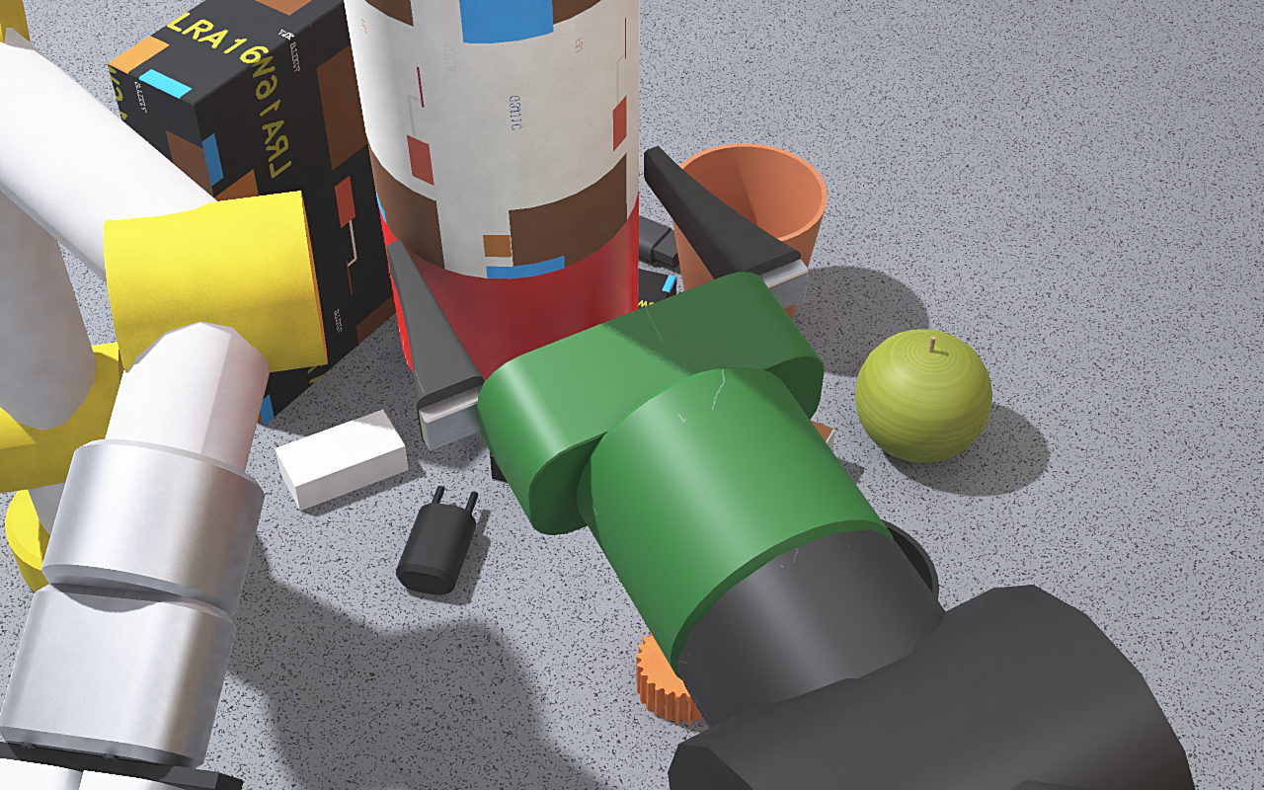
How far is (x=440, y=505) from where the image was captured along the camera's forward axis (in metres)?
0.930

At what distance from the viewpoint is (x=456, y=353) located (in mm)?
531

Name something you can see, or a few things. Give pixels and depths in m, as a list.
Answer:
- plug (437, 546): 0.910 m
- bottle (507, 160): 0.520 m

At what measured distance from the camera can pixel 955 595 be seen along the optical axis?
3.009ft

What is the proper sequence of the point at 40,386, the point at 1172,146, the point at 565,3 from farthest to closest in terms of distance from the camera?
1. the point at 1172,146
2. the point at 40,386
3. the point at 565,3

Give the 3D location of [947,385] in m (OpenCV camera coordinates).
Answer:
(0.168, -0.005, 0.935)

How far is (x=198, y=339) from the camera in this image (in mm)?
624

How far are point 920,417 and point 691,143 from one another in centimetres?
32.7

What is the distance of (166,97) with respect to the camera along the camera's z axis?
0.848 meters

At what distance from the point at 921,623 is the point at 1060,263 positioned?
0.690 m

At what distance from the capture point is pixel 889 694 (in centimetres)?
42.7

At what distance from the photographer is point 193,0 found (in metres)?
1.300

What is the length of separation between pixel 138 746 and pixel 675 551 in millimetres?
216

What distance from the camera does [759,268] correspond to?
0.552 metres

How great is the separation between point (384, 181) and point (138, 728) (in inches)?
7.79

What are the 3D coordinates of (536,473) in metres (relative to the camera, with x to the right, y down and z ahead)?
(-0.027, 0.022, 0.498)

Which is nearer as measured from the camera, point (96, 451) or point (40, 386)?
point (96, 451)

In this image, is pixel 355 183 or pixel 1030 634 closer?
pixel 1030 634
